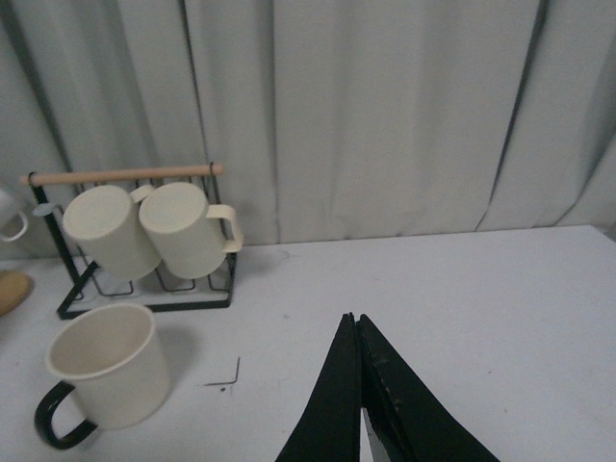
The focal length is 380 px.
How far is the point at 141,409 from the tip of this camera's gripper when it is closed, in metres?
0.346

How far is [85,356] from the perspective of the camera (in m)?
0.377

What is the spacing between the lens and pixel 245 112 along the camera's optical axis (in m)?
0.500

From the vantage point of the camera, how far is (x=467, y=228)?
0.658 meters

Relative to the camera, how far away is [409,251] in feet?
2.047

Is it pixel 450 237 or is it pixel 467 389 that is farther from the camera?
pixel 450 237

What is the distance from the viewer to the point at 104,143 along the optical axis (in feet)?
1.650

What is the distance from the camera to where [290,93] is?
48.4cm

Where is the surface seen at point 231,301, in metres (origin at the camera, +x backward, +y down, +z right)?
(-0.528, 0.091, -0.106)

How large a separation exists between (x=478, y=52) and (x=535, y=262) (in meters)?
0.326

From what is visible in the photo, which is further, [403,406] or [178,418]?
[178,418]

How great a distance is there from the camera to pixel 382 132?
53.3cm

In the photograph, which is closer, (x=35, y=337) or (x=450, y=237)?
(x=35, y=337)

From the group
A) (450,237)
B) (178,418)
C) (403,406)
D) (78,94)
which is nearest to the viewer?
(403,406)

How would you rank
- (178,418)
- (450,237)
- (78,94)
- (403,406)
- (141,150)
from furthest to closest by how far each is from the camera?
1. (450,237)
2. (141,150)
3. (78,94)
4. (178,418)
5. (403,406)

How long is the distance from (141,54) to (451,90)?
15.48 inches

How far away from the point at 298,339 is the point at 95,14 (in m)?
0.442

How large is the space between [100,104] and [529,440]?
0.601 m

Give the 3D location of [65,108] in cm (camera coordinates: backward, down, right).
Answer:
(-49.1, -16.5, -31.4)

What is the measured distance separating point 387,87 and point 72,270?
49.8cm

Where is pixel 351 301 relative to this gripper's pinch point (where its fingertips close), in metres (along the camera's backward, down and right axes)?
(-0.423, 0.068, 0.051)

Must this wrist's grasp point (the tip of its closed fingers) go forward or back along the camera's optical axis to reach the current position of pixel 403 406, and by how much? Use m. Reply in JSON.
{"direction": "back", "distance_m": 0.034}

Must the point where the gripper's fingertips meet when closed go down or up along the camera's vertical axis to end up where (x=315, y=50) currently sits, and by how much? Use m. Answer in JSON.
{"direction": "up", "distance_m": 0.245}

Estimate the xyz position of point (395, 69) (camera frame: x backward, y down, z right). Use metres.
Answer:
(-0.487, -0.212, 0.111)

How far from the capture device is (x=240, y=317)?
0.502 m

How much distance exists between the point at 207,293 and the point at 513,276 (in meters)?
0.446

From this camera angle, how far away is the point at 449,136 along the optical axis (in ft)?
1.792
